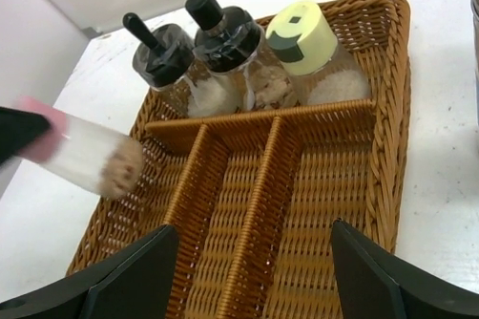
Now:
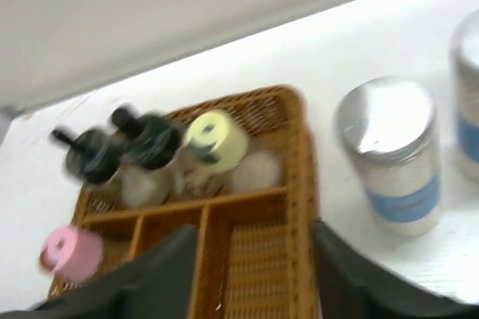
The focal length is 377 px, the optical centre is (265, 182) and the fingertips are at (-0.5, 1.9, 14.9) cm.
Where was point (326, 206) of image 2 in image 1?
[417, 140]
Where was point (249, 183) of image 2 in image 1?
[330, 100]
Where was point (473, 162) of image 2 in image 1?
out of view
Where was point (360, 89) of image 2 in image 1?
out of view
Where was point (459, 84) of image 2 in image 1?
out of view
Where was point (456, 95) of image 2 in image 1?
out of view
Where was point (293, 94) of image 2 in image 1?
[397, 1]
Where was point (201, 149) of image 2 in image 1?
[283, 40]
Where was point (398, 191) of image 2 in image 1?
out of view
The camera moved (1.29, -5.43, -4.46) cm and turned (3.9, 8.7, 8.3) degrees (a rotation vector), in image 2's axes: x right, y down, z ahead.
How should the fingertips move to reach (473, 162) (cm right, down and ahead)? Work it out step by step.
In image 1: out of view, so can't triangulate
Depth ≈ 30.4 cm
Right of the camera ≈ 17.0 cm
Down from the camera ≈ -1.6 cm
From the fingertips = (right, down, depth) - fingertips = (17.0, -1.6, 30.4) - (-0.5, 1.9, 14.9) = (17.5, -3.5, 15.5) cm
Would closing now pinch that exact spot? no
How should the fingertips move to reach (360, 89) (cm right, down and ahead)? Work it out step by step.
In image 1: out of view, so can't triangulate
Depth ≈ 24.3 cm
Right of the camera = (x - centre x) · depth / focal length = (360 - 265) · 24.3 / 377 = 6.1 cm
Down from the camera = (y - centre y) · depth / focal length = (89 - 182) · 24.3 / 377 = -6.0 cm
From the fingertips = (right, down, depth) - fingertips = (6.1, -6.0, 24.3) - (-0.5, 1.9, 14.9) = (6.6, -7.9, 9.4) cm
Would closing now pinch that exact spot? no
